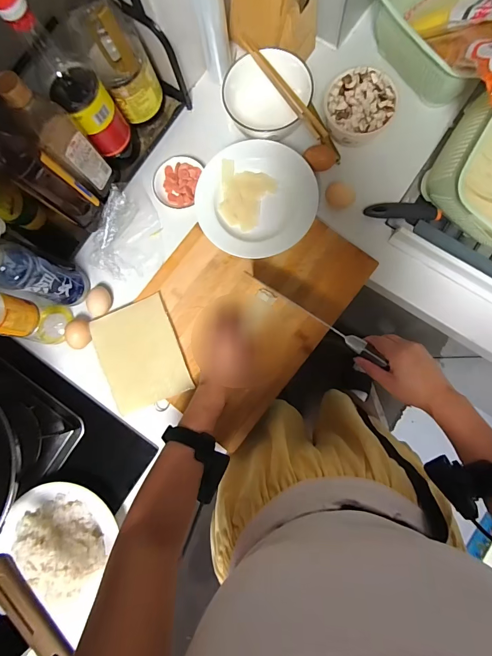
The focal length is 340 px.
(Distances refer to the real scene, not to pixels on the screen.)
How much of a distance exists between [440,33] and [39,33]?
57.7cm

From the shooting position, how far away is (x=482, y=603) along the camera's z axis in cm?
22.8

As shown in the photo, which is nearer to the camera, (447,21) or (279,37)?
(447,21)

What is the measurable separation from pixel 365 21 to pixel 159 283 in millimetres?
621

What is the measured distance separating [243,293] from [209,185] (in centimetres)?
19.9

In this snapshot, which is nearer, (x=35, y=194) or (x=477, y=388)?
(x=35, y=194)

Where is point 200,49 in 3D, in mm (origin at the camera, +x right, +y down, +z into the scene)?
(-80, -489, 593)

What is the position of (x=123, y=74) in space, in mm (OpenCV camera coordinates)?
(-194, -400, 533)

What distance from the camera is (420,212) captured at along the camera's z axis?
0.614 meters

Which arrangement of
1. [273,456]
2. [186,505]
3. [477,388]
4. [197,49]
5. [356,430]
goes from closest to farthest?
[186,505], [273,456], [356,430], [197,49], [477,388]

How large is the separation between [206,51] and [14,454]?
28.51 inches

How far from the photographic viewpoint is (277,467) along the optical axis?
45.5cm

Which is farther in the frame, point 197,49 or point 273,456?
point 197,49

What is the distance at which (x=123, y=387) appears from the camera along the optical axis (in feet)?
1.930

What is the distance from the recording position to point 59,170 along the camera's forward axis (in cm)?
50.6

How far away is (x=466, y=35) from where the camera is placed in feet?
1.613

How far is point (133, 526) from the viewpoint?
1.159ft

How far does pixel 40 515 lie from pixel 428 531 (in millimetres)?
578

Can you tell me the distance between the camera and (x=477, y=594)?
0.767ft

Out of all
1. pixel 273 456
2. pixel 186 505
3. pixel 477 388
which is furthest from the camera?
pixel 477 388

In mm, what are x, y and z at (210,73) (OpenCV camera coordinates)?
(-66, -480, 637)

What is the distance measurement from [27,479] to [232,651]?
1.791 feet

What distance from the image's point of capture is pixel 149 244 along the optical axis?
2.106 ft
